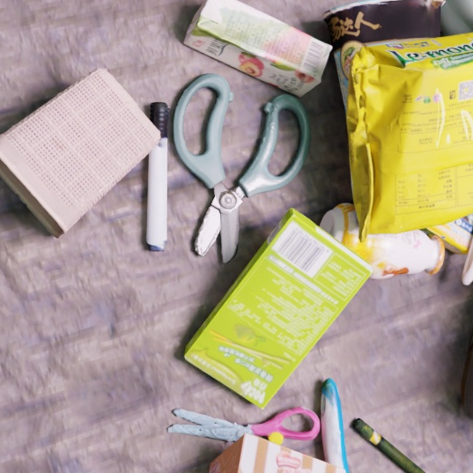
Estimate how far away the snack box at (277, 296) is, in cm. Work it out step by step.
Opposite edges: (334, 237), (221, 384)
Real size ≈ 15.6 cm
Size in the image = √((334 − 221)² + (384 − 237)²) = 185 px
Focal length ≈ 810 px
Depth = focal length × real size ÷ size in the image = 810 × 15.6 ÷ 185 = 68.3 cm
